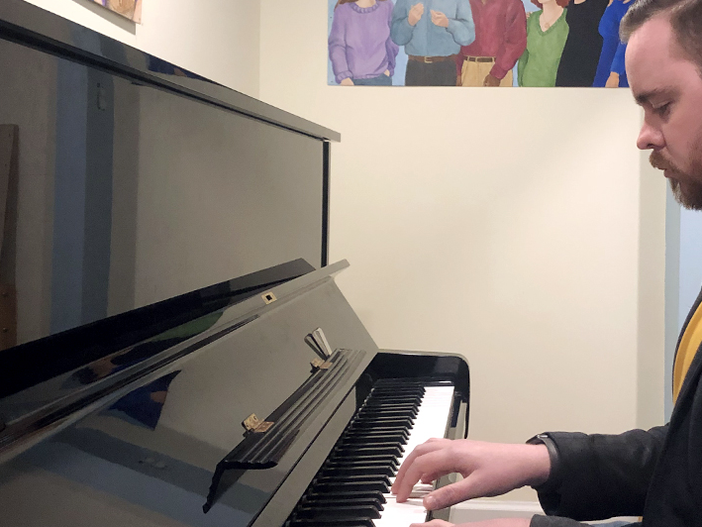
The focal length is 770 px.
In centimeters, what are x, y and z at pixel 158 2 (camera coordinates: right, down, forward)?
(-54, -74, 225)

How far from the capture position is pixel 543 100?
2878 millimetres

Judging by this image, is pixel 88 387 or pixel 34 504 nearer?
pixel 34 504

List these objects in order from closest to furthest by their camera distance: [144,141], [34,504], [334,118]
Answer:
[34,504] → [144,141] → [334,118]

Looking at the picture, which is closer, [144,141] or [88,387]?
[88,387]

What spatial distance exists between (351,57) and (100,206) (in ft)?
7.25

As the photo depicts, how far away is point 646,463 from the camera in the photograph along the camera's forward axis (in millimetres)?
1290

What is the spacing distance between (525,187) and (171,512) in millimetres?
2318

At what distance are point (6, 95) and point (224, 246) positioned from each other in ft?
1.90

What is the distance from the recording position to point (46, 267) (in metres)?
0.79

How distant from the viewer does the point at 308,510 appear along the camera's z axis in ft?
3.59

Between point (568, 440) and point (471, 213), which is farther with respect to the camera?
point (471, 213)

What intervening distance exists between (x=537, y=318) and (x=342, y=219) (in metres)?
0.86

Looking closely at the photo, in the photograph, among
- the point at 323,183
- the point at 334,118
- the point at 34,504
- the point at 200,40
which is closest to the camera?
the point at 34,504

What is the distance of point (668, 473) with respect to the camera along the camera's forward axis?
1.02 m

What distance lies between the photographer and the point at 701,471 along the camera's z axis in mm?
963

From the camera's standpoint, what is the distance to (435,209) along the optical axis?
2962 mm

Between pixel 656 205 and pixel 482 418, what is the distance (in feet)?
3.49

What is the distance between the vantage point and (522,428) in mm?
2948

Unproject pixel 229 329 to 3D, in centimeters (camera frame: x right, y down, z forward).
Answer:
(-18, 10, 119)

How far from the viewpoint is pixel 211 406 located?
3.39ft

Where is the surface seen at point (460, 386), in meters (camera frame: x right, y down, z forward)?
(0.27, 0.31, 1.87)

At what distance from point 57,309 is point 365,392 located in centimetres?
102
